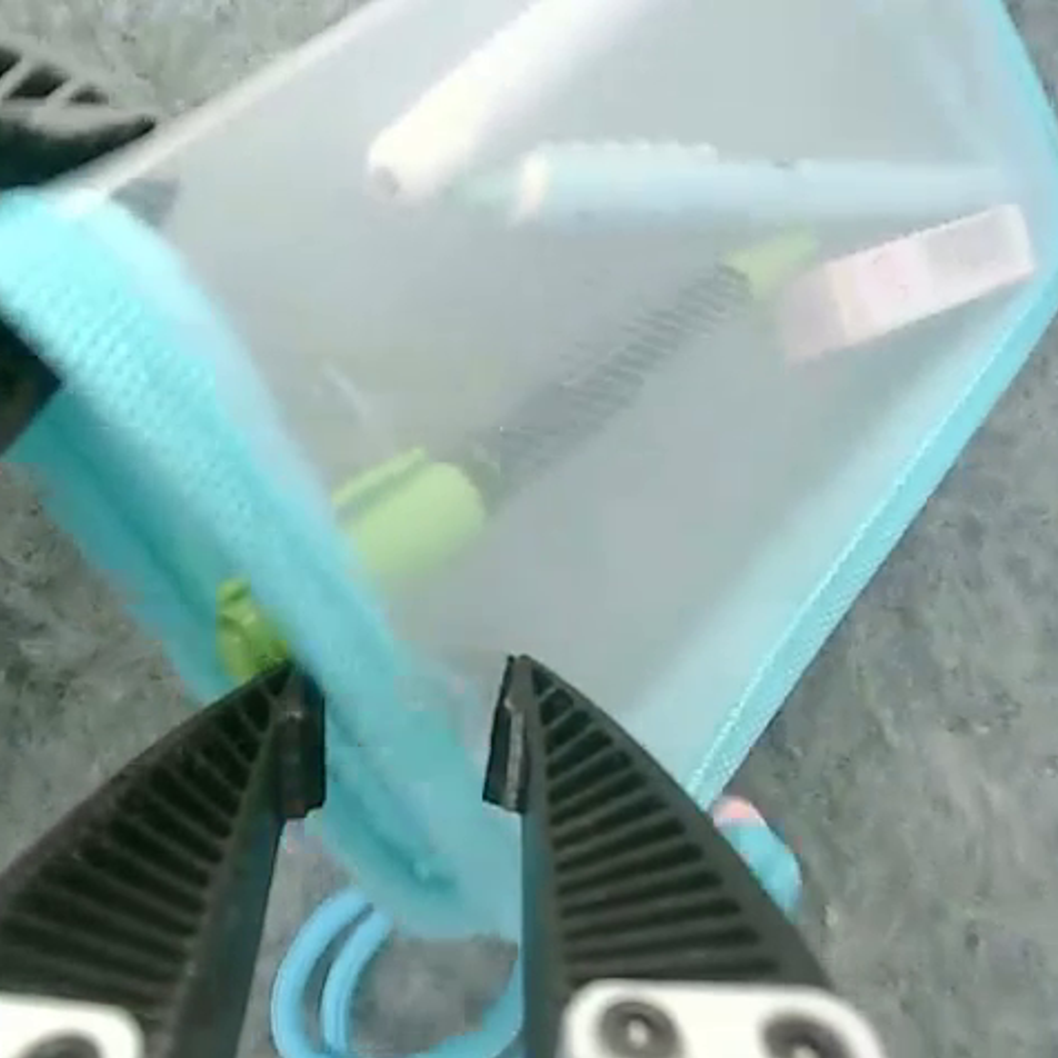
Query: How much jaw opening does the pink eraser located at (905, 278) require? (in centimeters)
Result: Best guess: 1.8 cm.
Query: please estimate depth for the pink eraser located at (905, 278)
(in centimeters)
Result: Somewhere near 21.8 cm.
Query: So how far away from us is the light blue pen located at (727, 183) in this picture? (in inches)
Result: Looks like 7.9 in.
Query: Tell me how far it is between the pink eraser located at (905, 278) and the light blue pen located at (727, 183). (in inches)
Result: ~1.9 in
